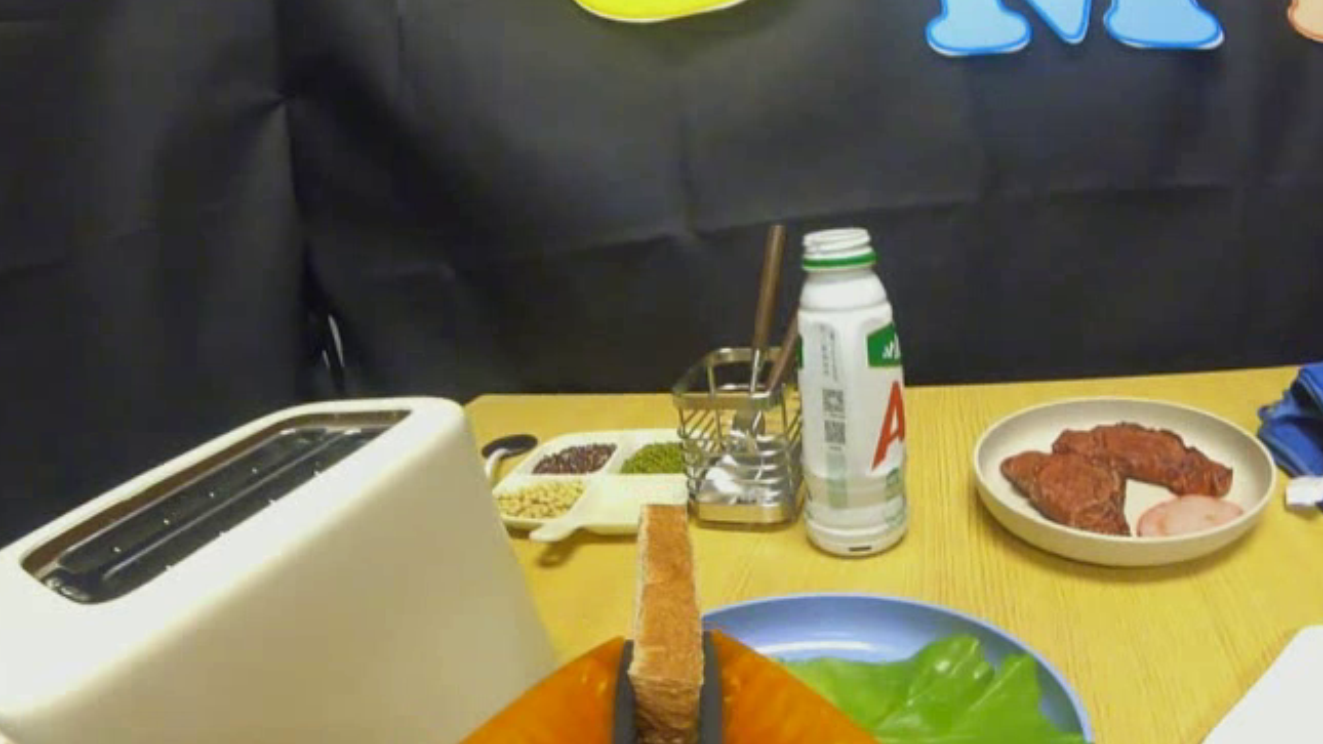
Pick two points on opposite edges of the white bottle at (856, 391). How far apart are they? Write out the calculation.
Real span ≈ 5.6 cm
Opposite edges: (800, 394), (903, 390)
Apparent span = √((903 - 800)² + (394 - 390)²) = 103 px
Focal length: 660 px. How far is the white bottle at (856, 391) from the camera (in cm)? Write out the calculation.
Distance = focal length · real span / apparent span = 660 · 5.6 / 103 = 35.9 cm
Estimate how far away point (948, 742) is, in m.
0.187
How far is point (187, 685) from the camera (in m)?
0.101
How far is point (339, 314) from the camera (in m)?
0.899
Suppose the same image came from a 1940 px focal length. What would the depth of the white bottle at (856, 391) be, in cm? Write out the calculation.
Distance = focal length · real span / apparent span = 1940 · 5.6 / 103 = 105.5 cm
